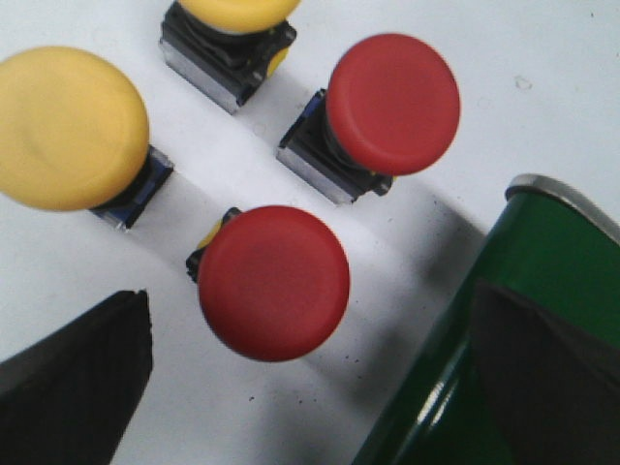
Taking point (20, 55) as the closer one, how much farther is point (197, 167)? Use cm. No need to be exact. Format: JSON
Answer:
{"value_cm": 8}
Estimate depth: point (567, 179). Use cm. No need to be exact. Format: JSON
Answer:
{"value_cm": 23}
Which is closest to the camera between point (481, 246) and point (533, 81)? Format: JSON
Answer:
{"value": "point (481, 246)"}
